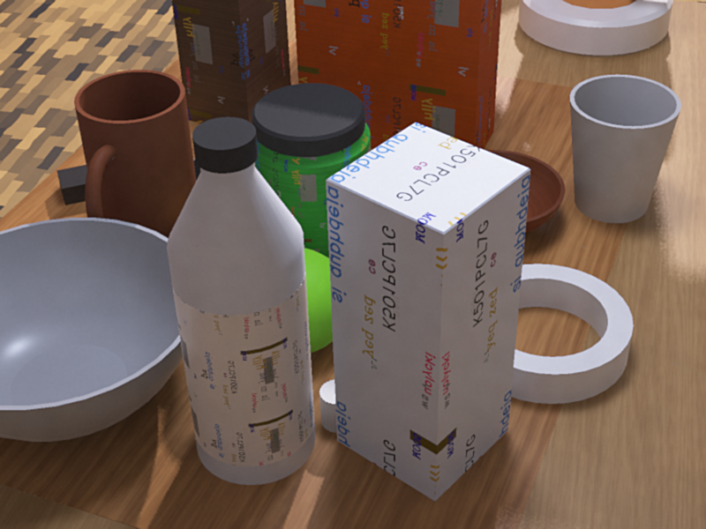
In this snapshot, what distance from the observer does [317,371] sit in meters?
0.707

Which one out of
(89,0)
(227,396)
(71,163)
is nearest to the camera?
(227,396)

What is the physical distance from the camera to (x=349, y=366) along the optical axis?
0.613 metres

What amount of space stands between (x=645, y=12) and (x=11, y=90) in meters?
1.669

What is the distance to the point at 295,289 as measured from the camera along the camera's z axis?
22.53 inches

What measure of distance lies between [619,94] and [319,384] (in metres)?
0.319

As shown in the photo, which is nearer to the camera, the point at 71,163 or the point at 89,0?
the point at 71,163

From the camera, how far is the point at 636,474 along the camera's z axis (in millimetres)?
635

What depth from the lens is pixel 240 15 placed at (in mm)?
869

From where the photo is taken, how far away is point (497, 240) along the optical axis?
0.556 m

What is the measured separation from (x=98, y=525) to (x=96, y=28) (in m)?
2.141

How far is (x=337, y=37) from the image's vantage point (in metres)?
0.865

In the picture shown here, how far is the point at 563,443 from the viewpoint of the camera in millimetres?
655

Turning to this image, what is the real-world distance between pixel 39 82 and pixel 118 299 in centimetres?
178.6

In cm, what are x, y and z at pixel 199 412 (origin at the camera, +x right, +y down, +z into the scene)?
(-8.3, 8.0, 61.6)

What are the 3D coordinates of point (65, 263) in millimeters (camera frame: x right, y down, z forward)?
(-185, -1, 736)

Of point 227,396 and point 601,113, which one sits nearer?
point 227,396

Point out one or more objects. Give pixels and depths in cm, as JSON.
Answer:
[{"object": "bottle", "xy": [242, 313], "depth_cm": 55.9}, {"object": "bowl", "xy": [82, 325], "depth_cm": 73.4}]
